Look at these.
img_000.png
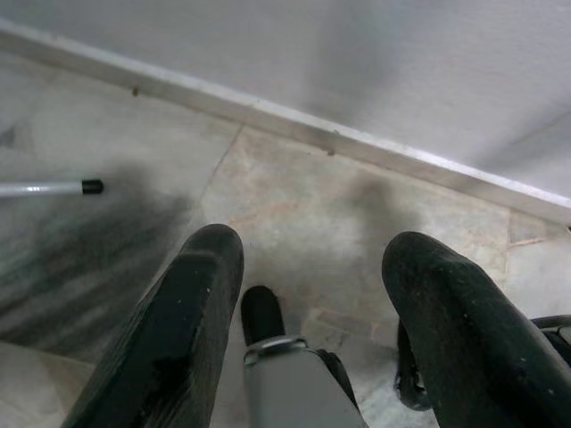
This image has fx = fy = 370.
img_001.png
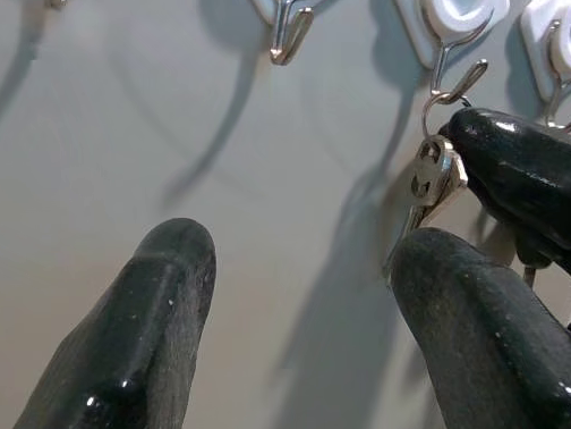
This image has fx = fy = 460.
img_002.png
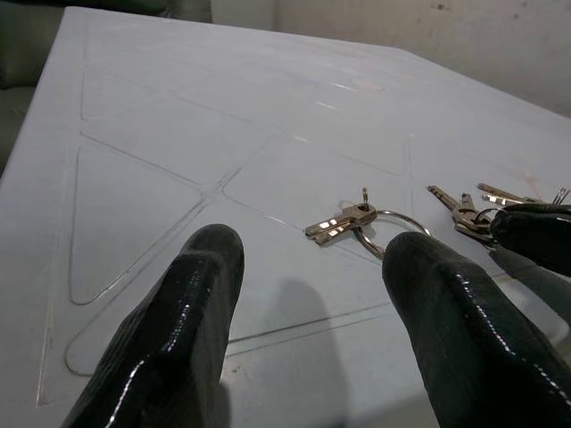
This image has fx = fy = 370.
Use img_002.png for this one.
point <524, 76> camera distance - 82.6cm.
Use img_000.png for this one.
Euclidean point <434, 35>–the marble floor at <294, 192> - 37.0cm.
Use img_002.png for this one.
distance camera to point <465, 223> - 21.6cm.
